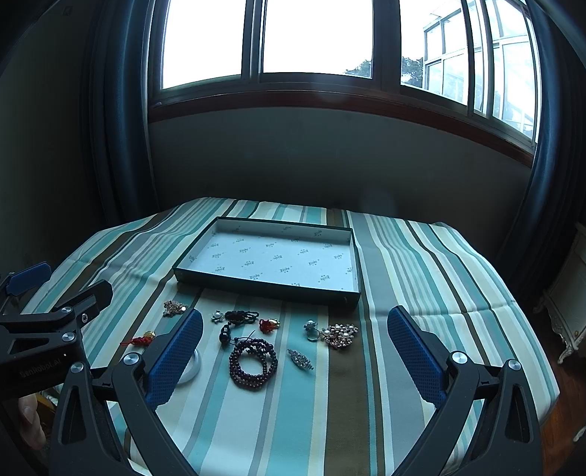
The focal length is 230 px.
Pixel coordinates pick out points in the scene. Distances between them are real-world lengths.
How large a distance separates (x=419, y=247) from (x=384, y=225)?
137mm

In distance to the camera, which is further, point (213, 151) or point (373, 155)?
point (213, 151)

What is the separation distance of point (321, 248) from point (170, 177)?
88.9 centimetres

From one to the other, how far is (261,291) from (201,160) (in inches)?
31.74

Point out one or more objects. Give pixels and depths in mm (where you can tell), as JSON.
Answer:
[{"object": "small red ornament", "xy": [268, 325], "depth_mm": 309}, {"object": "small silver flower pin", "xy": [217, 316], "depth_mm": 324}, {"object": "clear-stone ring", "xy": [310, 329]}, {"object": "pearl-and-rhinestone cluster brooch", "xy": [340, 335], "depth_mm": 297}, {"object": "narrow silver leaf-shaped pin", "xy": [300, 359], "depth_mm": 265}]

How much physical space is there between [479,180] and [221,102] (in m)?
1.205

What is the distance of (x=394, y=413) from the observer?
19.3cm

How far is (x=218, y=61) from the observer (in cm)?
79.3

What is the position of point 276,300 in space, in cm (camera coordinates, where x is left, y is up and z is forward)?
(2.8, -10.3, 36.6)

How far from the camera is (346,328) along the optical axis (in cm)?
31.1

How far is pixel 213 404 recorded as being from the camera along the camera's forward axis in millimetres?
206

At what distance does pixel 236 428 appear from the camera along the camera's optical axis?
18.2 centimetres

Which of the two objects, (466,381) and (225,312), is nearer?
(466,381)

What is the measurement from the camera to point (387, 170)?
2.787 feet

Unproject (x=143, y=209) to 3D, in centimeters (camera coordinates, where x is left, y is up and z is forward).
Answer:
(69.5, 13.6, 88.6)

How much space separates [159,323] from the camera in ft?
0.991

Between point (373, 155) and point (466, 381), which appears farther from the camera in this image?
point (373, 155)

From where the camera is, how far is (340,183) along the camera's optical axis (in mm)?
910
